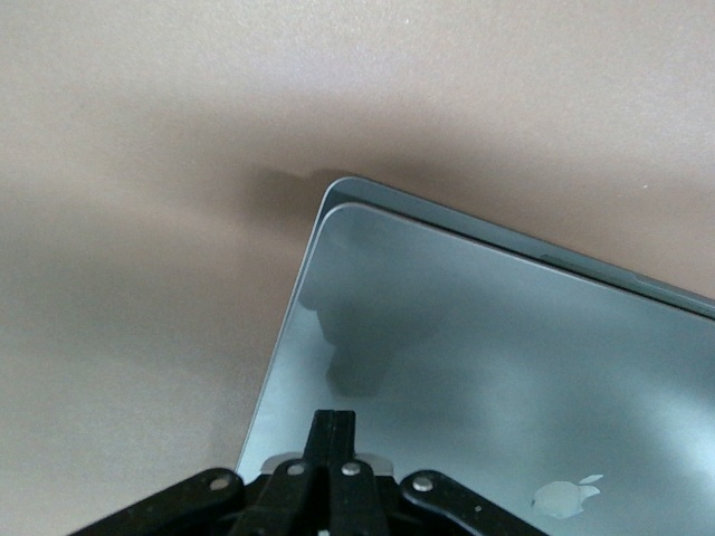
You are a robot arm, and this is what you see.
**Assess if the point at (3,198) is at a larger distance from the camera than the point at (250,424). (Y/N)**
N.

**Guess how far the point at (213,231) is from the lens.**
The depth is 159 mm.

**Estimate how far from the lens the point at (446,354) is.**
The point at (446,354) sits about 181 mm away.

**Would you say the point at (587,53) sits under 200 mm away from the camera? (Y/N)**
Y.

**From this vantage point, how far off is the point at (168,287)?**
Close to 167 mm.

